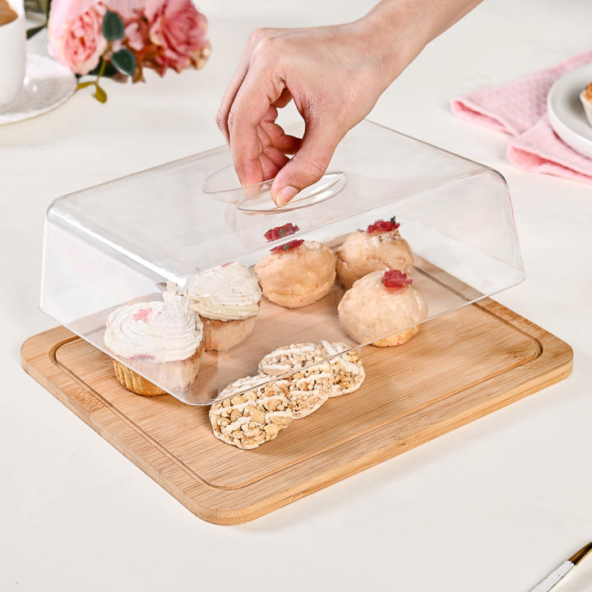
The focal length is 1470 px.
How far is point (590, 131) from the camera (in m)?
1.21
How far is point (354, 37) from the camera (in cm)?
97.1
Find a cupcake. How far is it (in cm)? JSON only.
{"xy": [155, 344], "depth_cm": 89.9}
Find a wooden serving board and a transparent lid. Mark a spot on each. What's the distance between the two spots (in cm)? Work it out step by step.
Wooden serving board: at (321, 439), depth: about 88.5 cm
Transparent lid: at (235, 229), depth: about 92.2 cm
Gap in the image plane: about 13.8 cm
Depth gap = 92.2 - 88.5 = 3.7 cm
Distance = sqrt(gap in the image plane^2 + depth gap^2) = sqrt(13.8^2 + 3.7^2) = 14.3 cm
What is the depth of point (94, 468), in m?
0.88
